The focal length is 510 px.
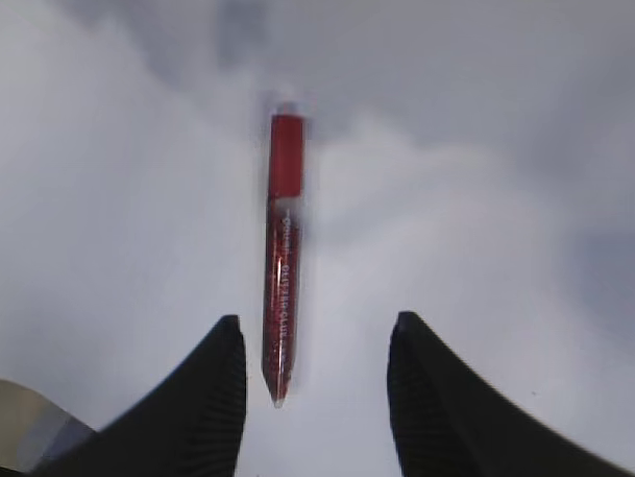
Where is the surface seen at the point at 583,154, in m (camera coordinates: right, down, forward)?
(0.104, -0.033, 0.200)

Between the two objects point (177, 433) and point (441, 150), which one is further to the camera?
point (441, 150)

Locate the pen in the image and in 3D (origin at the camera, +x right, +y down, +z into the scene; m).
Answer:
(283, 283), at (-0.015, 0.019, 0.219)

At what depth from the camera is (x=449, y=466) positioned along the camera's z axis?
7.6 centimetres

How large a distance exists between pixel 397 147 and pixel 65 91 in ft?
0.487

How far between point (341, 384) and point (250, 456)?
64 mm

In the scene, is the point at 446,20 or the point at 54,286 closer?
the point at 446,20

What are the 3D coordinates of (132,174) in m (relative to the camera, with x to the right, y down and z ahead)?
(-0.083, -0.029, 0.231)

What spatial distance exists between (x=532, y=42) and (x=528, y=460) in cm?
17.2

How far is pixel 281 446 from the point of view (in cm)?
25.8

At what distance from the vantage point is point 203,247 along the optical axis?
23.5 cm

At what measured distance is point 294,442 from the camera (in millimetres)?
256

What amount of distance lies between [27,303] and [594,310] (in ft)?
0.863

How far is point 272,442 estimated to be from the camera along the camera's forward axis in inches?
10.17

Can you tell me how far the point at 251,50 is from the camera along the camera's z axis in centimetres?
20.9

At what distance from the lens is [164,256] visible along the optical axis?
23.9 centimetres

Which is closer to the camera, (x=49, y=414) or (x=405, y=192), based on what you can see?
(x=405, y=192)

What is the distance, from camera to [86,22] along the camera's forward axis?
0.217 m
